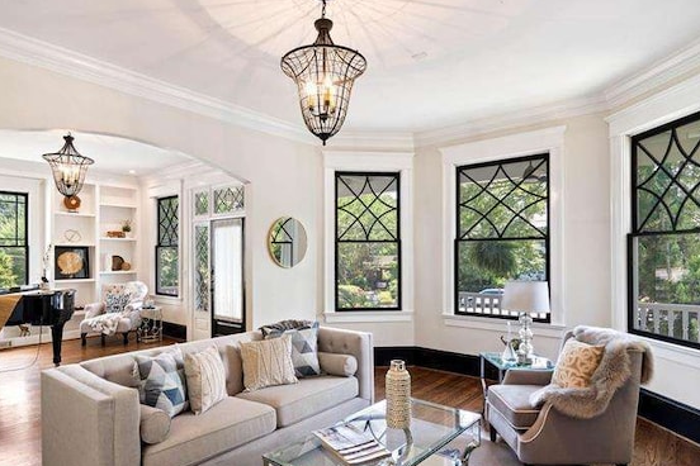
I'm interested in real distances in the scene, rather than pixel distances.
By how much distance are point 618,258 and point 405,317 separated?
245 centimetres

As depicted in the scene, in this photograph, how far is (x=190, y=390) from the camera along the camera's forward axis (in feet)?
8.94

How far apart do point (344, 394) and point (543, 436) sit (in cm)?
143

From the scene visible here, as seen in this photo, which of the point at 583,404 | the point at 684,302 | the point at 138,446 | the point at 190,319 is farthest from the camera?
the point at 190,319

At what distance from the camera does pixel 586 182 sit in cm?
440

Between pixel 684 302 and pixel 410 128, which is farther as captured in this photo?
pixel 410 128

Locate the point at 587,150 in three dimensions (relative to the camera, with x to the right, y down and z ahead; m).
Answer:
(2.35, -0.82, 4.40)

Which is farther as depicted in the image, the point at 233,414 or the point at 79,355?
the point at 79,355

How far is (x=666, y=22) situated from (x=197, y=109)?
376 centimetres

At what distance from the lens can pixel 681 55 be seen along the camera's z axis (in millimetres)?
3399

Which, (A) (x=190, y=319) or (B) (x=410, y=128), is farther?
(A) (x=190, y=319)

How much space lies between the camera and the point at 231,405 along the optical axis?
279 centimetres

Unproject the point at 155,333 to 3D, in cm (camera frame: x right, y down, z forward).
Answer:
(-333, 173, 739)

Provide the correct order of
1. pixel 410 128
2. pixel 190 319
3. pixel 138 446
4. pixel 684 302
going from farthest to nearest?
pixel 190 319 > pixel 410 128 > pixel 684 302 > pixel 138 446

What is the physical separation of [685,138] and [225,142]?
4090 mm

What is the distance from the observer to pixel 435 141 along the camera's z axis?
545 cm

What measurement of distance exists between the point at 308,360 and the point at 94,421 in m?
1.74

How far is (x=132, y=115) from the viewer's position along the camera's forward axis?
3.69 metres

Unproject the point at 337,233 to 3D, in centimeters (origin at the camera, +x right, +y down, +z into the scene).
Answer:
(-16, 1, 558)

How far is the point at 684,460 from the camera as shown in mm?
3030

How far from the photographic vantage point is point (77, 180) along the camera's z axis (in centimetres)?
495

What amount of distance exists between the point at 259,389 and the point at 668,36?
385cm

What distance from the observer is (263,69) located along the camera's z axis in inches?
141
